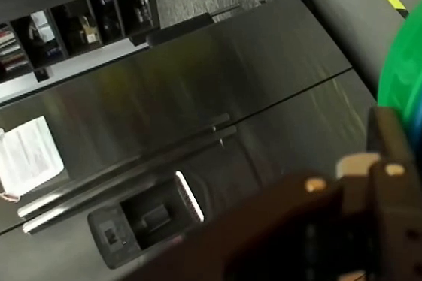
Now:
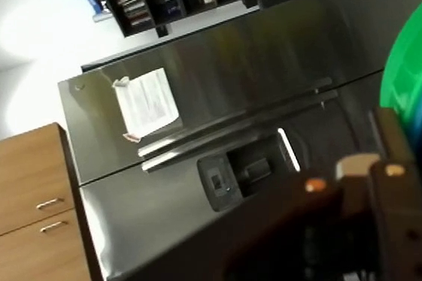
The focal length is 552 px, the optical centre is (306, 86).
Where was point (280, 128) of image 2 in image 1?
[178, 171]
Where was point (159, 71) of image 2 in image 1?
[39, 120]
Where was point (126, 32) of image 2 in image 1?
[0, 78]
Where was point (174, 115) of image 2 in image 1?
[59, 167]
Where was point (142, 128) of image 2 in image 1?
[22, 185]
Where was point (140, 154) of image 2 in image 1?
[20, 214]
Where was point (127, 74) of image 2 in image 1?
[2, 125]
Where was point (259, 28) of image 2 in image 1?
[149, 66]
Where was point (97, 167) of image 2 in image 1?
out of view
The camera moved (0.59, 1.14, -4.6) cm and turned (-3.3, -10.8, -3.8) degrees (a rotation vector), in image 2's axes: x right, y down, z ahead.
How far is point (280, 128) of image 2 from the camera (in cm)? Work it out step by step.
In image 1: (178, 171)
Lens distortion: small
With the camera's turn undone = (178, 171) rotated by (3.3, 10.8, 3.8) degrees = (281, 132)
Shift in y = 132 - 128 = 4 px, too small to triangulate
Depth ≈ 220.3 cm
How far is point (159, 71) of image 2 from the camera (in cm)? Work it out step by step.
In image 1: (39, 120)
Lens distortion: small
With the camera's turn undone = (39, 120) rotated by (3.3, 10.8, 3.8) degrees = (158, 74)
Shift in y = 74 - 71 = 3 px, too small to triangulate
Depth ≈ 227.7 cm
